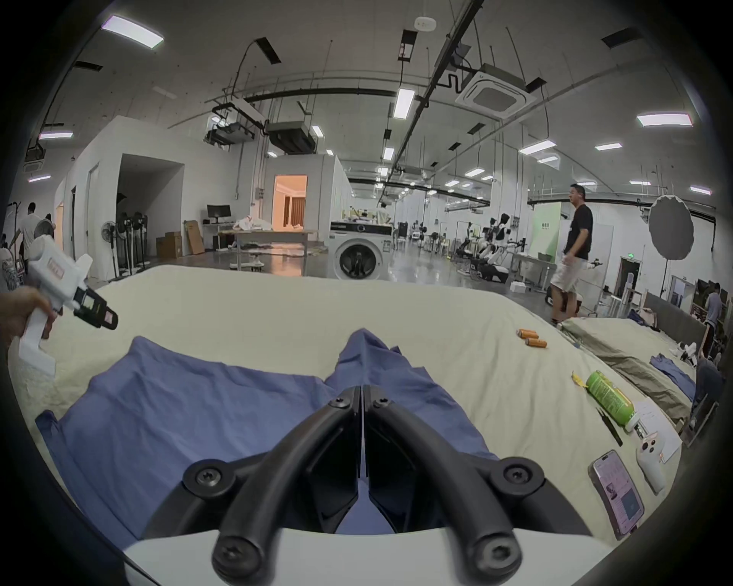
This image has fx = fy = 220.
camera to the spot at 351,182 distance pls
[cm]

The spot at 351,182 sits about 769.0 cm away.

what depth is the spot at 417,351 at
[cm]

It's 44.6 cm away.

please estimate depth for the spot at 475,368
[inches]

Roughly 15.3 in from the viewpoint.

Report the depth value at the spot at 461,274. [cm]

About 473.4 cm from the camera.

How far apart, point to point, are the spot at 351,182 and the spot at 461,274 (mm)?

Somewhere around 5591 mm.

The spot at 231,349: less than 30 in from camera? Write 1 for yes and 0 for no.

1

